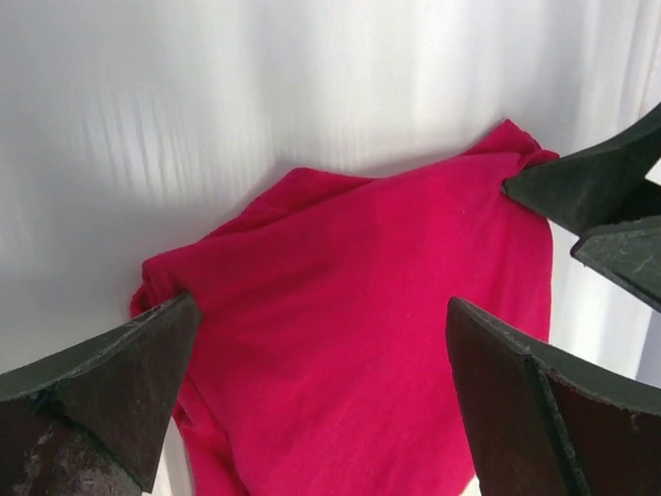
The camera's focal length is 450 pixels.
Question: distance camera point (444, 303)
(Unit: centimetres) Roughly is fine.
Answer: Roughly 24 cm.

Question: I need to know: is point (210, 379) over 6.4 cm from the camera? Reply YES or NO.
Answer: YES.

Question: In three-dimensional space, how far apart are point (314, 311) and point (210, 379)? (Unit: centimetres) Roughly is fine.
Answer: Roughly 5 cm.

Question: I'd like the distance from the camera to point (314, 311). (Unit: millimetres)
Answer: Roughly 179 mm.

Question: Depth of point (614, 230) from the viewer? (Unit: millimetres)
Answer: Roughly 182 mm.

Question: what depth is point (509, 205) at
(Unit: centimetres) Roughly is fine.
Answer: Roughly 27 cm.

